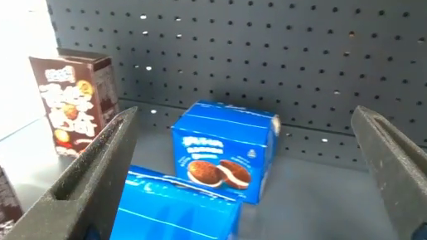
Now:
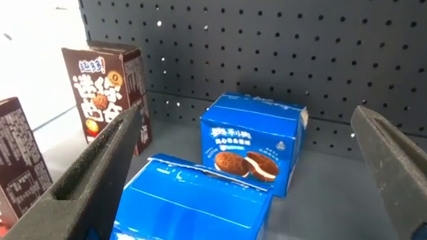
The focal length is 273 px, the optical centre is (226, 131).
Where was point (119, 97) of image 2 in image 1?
[90, 106]
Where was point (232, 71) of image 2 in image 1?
[205, 79]
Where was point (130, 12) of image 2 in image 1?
[101, 19]
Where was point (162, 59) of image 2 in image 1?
[135, 67]
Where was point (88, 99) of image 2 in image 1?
[57, 108]
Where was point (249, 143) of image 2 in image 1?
[221, 151]
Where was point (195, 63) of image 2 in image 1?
[168, 71]
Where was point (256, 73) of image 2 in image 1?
[228, 81]
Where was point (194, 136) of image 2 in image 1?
[168, 144]
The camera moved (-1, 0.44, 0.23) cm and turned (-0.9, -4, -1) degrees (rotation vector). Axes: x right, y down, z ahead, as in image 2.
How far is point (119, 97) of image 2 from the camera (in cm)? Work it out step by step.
Same point in image 1: (90, 106)
Lens distortion: small
Without the rotation = (90, 106) rotated by (0.9, 4, 1) degrees = (113, 100)
Parallax in x = 113 - 119 = -6 px, too small to triangulate
Depth ≈ 34.0 cm
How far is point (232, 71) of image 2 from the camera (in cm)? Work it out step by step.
Same point in image 1: (205, 79)
Lens distortion: small
Without the rotation = (205, 79) rotated by (0.9, 4, 1) degrees = (225, 75)
Parallax in x = 225 - 232 = -7 px, too small to triangulate
Depth ≈ 38.9 cm
